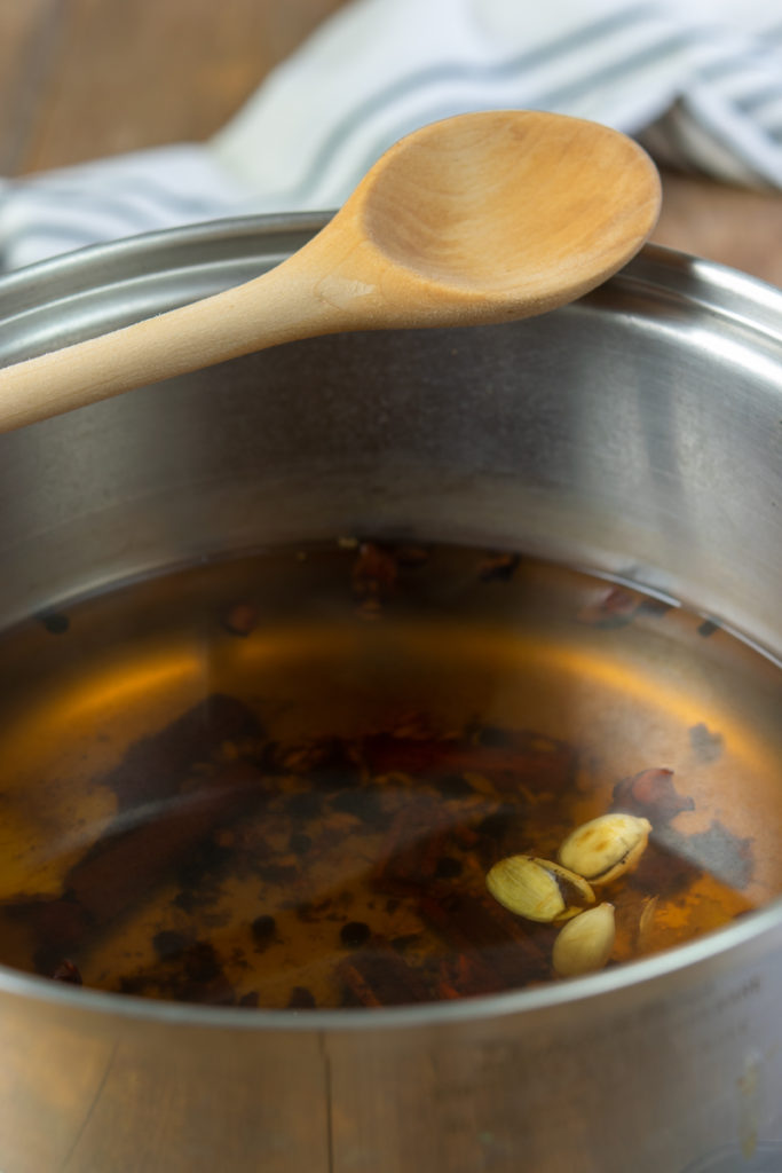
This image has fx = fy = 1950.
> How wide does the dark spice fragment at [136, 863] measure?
15 mm
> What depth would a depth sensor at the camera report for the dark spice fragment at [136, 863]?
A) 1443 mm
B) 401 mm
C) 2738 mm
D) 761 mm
B)
